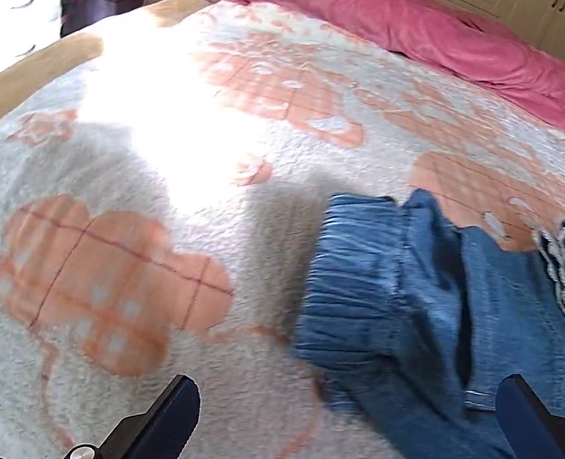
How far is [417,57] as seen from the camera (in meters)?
0.738

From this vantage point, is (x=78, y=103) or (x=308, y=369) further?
(x=78, y=103)

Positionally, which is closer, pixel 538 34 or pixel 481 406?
pixel 481 406

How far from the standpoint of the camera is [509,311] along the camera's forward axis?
0.174 m

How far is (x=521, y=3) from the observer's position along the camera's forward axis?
194.3cm

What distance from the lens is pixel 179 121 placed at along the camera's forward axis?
0.301 metres

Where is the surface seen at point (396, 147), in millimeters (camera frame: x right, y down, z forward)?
(108, -82, 342)

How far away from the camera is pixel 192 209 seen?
221mm

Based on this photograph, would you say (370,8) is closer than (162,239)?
No

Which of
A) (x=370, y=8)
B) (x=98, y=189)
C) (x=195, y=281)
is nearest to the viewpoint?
(x=195, y=281)

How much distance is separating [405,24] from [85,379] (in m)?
0.856

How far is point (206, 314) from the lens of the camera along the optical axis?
17.2 centimetres

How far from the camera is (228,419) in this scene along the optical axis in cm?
13.7

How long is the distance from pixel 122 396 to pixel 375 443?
112 millimetres

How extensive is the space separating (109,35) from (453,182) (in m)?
0.536

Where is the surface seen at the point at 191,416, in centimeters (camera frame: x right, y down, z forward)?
(-3.0, 5.5, 9.9)

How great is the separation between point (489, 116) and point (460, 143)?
215mm

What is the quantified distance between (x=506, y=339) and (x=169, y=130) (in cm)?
28.0

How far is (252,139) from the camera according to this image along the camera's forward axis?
0.987 feet

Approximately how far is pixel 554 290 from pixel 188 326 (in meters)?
0.245

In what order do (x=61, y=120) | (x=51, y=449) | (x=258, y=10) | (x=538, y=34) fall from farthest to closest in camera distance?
(x=538, y=34), (x=258, y=10), (x=61, y=120), (x=51, y=449)

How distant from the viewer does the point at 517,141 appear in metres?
0.486

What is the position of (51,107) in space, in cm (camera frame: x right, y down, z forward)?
(-22.2, -12.1, 28.6)
